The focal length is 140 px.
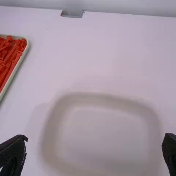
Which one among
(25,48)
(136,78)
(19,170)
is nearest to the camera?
(19,170)

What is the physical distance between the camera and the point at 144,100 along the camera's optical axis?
0.903 feet

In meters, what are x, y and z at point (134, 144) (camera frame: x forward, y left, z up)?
(0.237, -0.078, -0.096)

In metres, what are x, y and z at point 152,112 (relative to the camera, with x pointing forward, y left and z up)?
(0.229, -0.106, -0.040)

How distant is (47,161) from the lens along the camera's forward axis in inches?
9.35

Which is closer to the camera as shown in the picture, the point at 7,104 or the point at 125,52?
the point at 7,104

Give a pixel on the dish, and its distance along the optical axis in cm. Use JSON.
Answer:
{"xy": [101, 135], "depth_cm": 25.1}

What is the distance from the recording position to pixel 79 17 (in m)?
0.411

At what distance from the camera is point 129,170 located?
8.69 inches

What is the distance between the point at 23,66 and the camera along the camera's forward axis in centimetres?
34.6

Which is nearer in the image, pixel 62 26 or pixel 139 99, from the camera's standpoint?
pixel 139 99

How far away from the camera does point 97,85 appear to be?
0.302m

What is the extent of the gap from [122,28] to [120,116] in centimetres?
24.0

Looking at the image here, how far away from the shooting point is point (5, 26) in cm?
42.2

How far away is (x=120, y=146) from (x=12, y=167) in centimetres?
19.2

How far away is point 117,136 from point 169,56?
216 mm

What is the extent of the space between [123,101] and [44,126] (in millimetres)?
138

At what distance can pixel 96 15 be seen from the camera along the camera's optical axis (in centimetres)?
40.7
